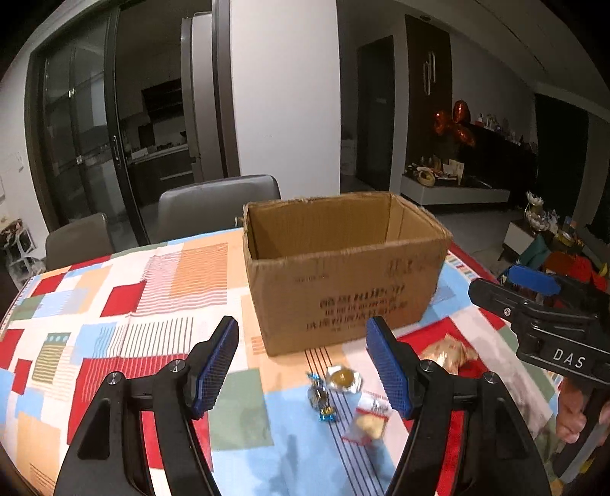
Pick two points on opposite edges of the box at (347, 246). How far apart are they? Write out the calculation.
Physical size ≈ 20.3 cm
Edge pixels: (340, 195), (361, 338)
Apparent size = √((361 - 340)² + (338 - 195)²) = 145 px
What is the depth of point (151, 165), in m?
2.512
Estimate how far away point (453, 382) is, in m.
0.064
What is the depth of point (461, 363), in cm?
21.6
